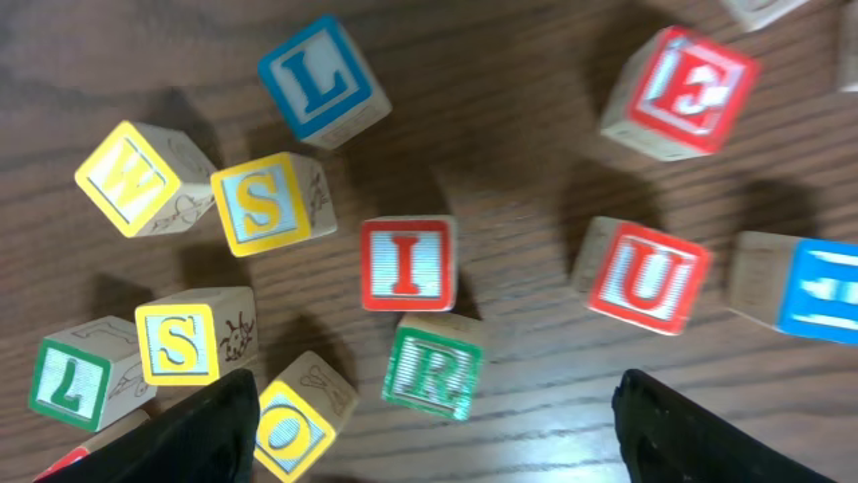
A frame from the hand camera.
How far is the blue block at (821, 297) laterally from where the fingertips are? Round it.
Answer:
0.12 m to the right.
Is the green block at (433, 369) at a distance of less than 0.02 m from the tips of the gripper fingers?
Answer:
no
Report the horizontal and vertical correction that brings the gripper in line with the yellow block at (258, 189). Round it.
Answer:
0.06 m to the left and 0.02 m up to line up with the yellow block at (258, 189).
Tell me how much farther the gripper must advance to line up with the yellow block at (258, 189). Round it.
Answer:
0.07 m more.
